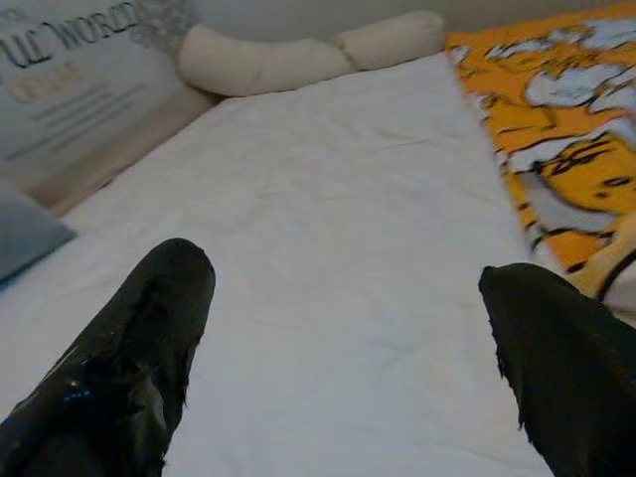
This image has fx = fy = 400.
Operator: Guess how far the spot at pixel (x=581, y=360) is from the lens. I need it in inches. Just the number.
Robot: 2.6
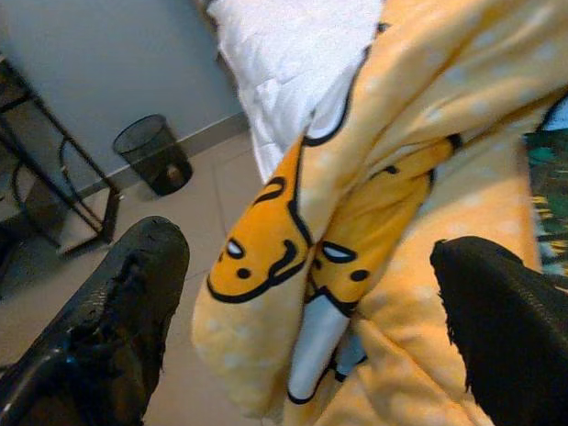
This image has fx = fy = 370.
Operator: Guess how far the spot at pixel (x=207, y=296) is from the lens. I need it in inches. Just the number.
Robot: 10.3
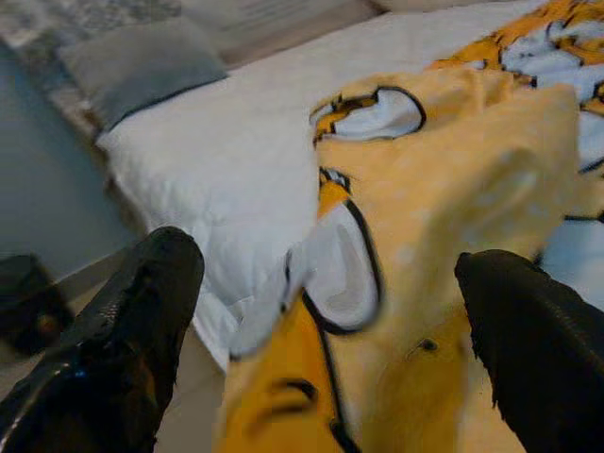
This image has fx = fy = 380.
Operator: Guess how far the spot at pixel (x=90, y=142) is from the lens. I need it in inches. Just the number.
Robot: 41.9
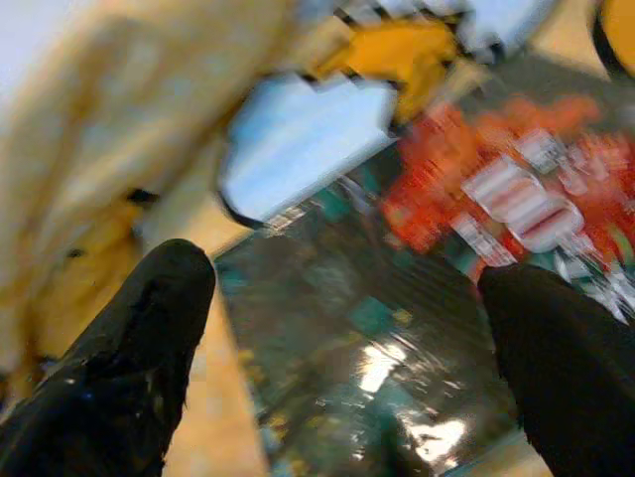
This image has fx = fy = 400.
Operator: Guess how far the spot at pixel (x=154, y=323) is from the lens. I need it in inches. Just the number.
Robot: 2.7
